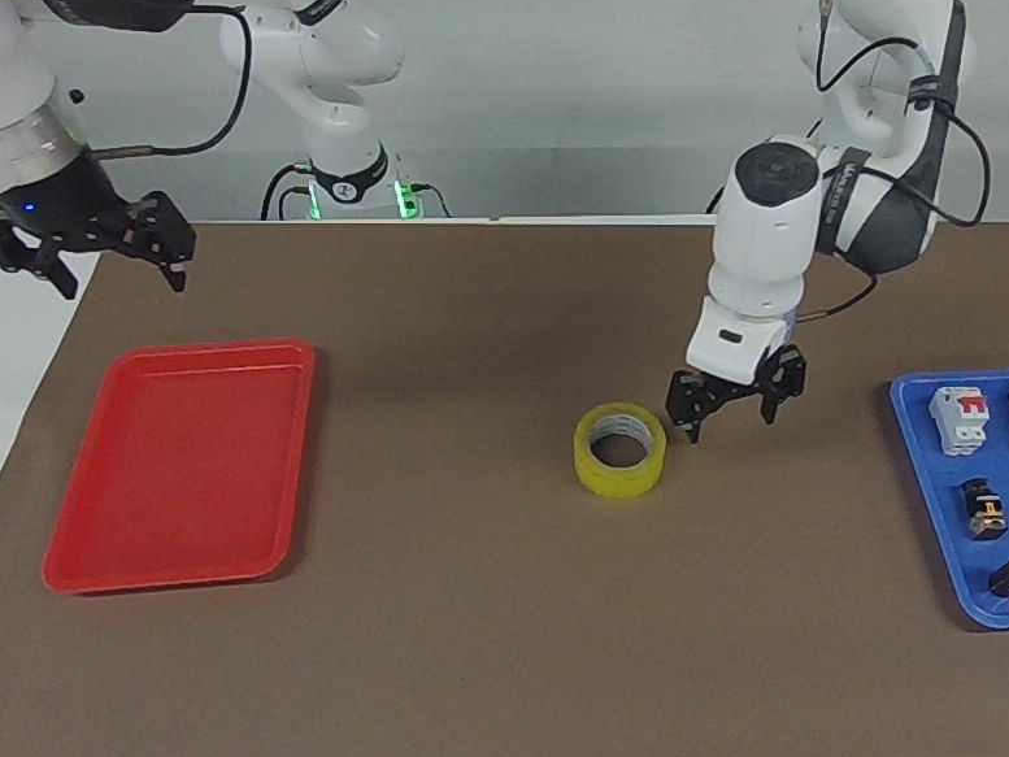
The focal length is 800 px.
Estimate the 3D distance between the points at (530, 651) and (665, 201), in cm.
142.4
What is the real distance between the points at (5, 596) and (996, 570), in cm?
110.6
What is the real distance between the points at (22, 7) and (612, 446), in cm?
70.9
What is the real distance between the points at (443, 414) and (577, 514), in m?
0.226
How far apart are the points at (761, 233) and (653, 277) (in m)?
0.535
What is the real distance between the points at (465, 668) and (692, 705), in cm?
24.2
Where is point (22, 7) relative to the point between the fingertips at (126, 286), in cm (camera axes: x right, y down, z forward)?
4.2, -16.3, -18.6
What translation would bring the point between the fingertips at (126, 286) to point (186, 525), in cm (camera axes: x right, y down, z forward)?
-6.1, 25.4, 21.9
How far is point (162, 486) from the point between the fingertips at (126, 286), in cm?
34.5
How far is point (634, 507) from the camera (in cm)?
96.2
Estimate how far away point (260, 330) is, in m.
1.106
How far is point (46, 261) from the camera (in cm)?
64.8
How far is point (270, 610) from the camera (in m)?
0.878
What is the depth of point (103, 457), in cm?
97.2
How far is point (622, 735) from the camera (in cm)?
81.0
